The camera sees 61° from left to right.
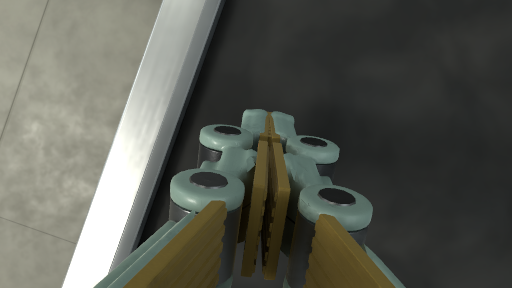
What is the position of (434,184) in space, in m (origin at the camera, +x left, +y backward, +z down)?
(-0.103, -0.253, 0.023)

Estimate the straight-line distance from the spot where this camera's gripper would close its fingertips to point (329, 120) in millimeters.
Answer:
66

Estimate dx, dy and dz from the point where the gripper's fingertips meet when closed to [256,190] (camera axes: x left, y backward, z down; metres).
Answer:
(0.004, 0.072, 0.008)

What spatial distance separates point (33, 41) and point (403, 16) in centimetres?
118.3

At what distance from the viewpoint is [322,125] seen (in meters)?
0.251

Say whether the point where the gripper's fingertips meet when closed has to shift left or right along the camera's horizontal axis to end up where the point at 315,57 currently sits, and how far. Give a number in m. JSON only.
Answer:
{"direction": "right", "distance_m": 0.030}

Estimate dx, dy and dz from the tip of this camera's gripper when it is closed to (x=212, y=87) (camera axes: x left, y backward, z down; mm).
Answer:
(29, -49, -38)

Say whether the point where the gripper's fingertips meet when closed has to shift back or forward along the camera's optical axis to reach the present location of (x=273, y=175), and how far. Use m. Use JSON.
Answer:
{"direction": "back", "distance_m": 0.059}

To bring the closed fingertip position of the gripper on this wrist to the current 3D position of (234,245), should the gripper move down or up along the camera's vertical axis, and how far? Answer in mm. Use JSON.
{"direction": "down", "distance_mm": 24}

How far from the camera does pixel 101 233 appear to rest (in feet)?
0.928

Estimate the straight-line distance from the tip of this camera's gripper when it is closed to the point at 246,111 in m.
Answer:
0.024

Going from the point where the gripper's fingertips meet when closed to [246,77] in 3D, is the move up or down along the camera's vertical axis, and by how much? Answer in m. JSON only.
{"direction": "up", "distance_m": 0.043}

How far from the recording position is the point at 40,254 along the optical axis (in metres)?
1.211

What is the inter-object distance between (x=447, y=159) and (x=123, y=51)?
1085 mm

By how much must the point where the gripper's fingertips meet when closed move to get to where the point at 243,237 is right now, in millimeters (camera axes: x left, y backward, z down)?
(8, 46, 27)

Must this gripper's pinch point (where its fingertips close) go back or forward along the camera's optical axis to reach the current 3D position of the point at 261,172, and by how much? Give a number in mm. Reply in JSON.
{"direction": "back", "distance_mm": 63}

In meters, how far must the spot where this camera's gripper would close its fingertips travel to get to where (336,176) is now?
0.068

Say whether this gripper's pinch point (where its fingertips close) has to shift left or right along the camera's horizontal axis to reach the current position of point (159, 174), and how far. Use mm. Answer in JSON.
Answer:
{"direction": "left", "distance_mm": 58}

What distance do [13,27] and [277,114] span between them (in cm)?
122.4

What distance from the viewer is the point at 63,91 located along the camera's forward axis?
119.5cm
